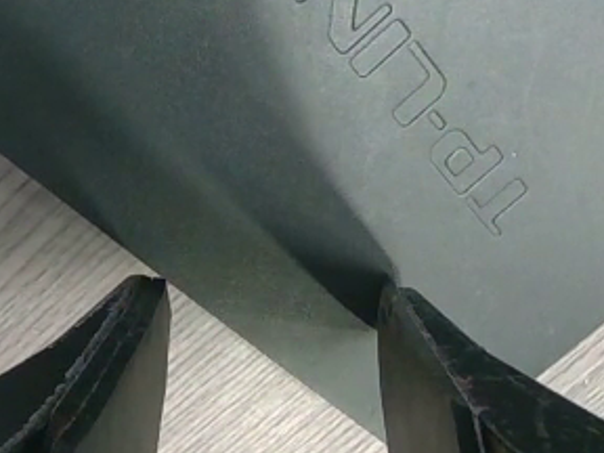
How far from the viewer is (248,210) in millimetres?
131

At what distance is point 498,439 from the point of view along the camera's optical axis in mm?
78

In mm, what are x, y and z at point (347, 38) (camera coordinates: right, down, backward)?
(7, -28, -121)

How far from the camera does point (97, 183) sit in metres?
0.120

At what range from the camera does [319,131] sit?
0.127m

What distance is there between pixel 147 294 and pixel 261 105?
1.44 inches

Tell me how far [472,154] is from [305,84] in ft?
0.113

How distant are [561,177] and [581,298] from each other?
0.103 ft

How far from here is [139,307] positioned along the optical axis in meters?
0.127

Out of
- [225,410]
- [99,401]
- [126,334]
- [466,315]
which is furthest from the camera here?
[225,410]

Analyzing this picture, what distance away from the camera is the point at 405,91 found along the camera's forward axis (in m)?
0.129

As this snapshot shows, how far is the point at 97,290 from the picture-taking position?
16.1cm

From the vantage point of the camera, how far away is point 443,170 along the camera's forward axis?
140mm

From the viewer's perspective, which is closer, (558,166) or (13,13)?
(13,13)

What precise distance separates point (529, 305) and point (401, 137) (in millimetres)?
51

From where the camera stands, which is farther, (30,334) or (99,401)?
(30,334)

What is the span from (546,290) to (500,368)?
6.6cm

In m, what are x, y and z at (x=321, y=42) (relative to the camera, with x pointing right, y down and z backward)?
(0.003, -0.027, -0.120)

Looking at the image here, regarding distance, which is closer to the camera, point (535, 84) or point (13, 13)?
point (13, 13)

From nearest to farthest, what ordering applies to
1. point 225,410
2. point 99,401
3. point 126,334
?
point 99,401, point 126,334, point 225,410

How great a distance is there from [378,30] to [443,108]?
1.9cm

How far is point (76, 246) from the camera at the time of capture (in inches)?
6.05

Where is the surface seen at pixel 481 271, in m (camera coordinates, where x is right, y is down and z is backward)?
(0.033, 0.008, -0.155)
